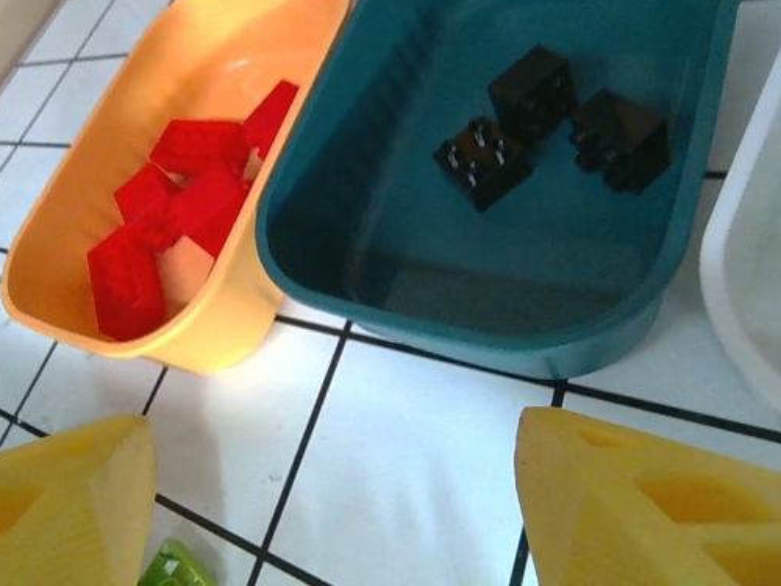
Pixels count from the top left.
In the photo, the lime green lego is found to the left of the gripper.
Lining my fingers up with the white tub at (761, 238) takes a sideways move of 15.3 cm right.
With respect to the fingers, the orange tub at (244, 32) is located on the left.
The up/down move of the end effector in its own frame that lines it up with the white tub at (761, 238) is 3.0 cm down.
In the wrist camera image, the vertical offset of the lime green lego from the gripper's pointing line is 17.4 cm down.
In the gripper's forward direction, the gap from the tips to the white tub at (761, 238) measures 12.1 cm.
